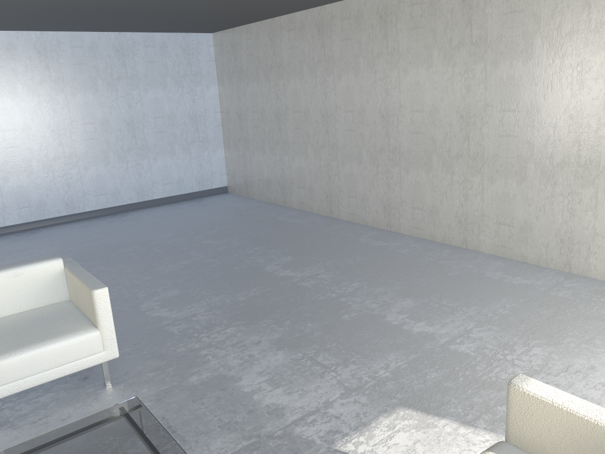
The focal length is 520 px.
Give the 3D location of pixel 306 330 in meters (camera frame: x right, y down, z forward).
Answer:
(0.03, 0.71, 3.60)

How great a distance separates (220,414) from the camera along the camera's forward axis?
8.93 ft

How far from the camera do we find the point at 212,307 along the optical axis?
4085mm

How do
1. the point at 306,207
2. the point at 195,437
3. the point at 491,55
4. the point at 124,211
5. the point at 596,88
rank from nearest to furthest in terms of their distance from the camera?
the point at 195,437, the point at 596,88, the point at 491,55, the point at 306,207, the point at 124,211

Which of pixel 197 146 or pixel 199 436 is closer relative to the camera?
pixel 199 436

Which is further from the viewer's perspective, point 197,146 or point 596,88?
point 197,146

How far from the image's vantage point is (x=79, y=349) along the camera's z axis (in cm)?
289

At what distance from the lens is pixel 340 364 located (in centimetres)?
313

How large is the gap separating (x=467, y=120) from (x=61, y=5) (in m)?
3.97

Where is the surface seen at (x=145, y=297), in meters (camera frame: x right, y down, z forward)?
(-1.32, 0.59, 4.38)

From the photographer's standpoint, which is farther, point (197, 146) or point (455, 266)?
point (197, 146)

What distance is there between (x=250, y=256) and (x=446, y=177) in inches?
82.4

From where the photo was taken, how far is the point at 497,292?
4.02 m

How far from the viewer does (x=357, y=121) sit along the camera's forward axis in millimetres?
5943

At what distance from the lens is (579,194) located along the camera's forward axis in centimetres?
414

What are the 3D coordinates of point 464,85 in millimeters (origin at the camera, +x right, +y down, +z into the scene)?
(1466, -1284, 4753)

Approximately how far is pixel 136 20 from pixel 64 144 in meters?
1.97

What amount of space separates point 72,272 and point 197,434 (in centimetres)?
134

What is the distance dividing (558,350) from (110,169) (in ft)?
20.6

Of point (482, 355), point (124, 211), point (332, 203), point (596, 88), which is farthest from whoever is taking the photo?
point (124, 211)

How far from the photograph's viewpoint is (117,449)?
2.20 meters

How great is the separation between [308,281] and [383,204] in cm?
177

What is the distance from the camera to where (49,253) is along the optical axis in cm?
583
